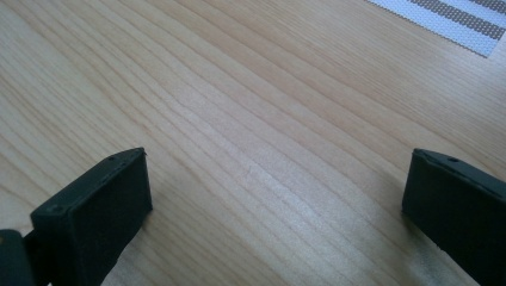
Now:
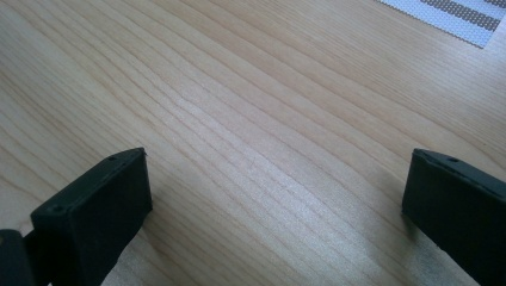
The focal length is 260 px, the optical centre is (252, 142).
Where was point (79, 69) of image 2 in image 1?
[76, 72]
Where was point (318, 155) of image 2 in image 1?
[315, 165]
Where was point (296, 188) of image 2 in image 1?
[292, 199]
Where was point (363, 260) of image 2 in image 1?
[358, 275]
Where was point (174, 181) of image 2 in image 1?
[168, 189]
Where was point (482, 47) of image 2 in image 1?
[487, 56]
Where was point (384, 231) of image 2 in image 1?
[381, 246]
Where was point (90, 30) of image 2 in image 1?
[88, 32]
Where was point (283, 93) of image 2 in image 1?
[281, 100]
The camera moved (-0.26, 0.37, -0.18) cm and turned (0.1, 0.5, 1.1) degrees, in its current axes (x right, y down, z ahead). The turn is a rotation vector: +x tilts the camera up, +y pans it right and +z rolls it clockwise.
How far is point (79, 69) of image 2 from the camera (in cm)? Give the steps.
Same point in image 1: (76, 72)
Lens distortion: small
With the camera's turn undone = (76, 72) rotated by (-0.1, -0.5, -1.1) degrees = (71, 75)
Shift in x = 71 - 79 = -8 px, too small to triangulate
Depth ≈ 12.8 cm
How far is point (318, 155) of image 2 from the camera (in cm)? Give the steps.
Same point in image 1: (315, 165)
Lens distortion: small
With the camera's turn undone = (315, 165) rotated by (-0.1, -0.5, -1.1) degrees = (313, 164)
Shift in y = 164 - 155 = 9 px, too small to triangulate
Depth ≈ 10.7 cm
